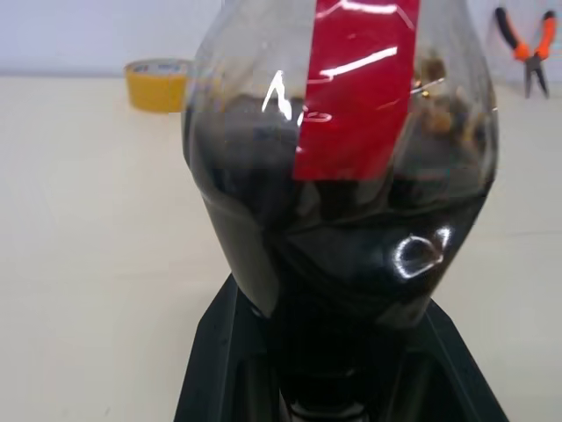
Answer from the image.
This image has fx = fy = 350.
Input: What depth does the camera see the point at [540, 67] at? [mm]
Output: The camera is 510 millimeters from the point at [540, 67].
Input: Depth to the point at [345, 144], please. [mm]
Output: Maybe 62 millimeters.
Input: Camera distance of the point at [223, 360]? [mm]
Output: The camera is 60 millimeters from the point at [223, 360].
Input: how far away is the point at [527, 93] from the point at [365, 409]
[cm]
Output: The distance is about 59.0 centimeters.
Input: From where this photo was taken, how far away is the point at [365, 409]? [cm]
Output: Around 7.0 centimeters.
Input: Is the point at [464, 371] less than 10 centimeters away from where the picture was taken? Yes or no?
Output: Yes
